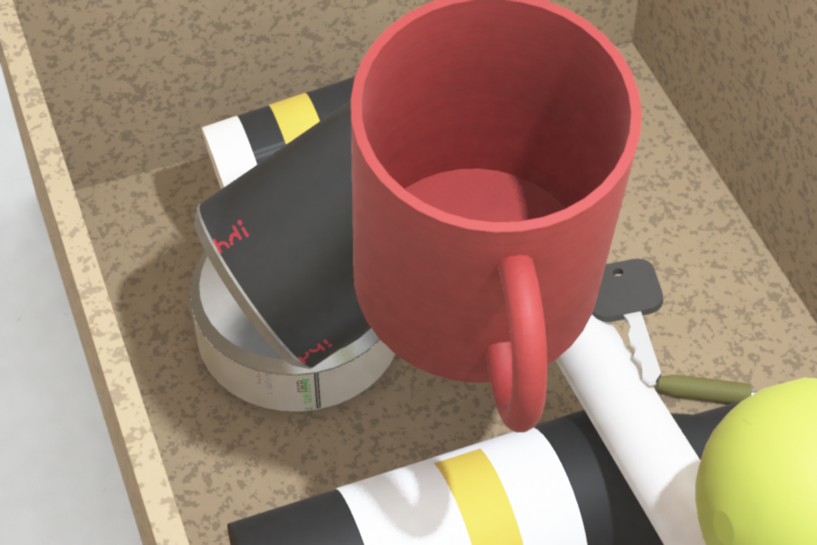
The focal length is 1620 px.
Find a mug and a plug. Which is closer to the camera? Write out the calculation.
Mug: pixel (490, 154), depth: about 54.9 cm
Plug: pixel (705, 388), depth: about 64.9 cm
Depths: 54.9 < 64.9
Closer: mug
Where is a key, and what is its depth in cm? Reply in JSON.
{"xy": [631, 306], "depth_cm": 58.3}
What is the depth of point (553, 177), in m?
0.544
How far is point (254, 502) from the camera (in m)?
0.625
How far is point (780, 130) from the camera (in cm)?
66.2
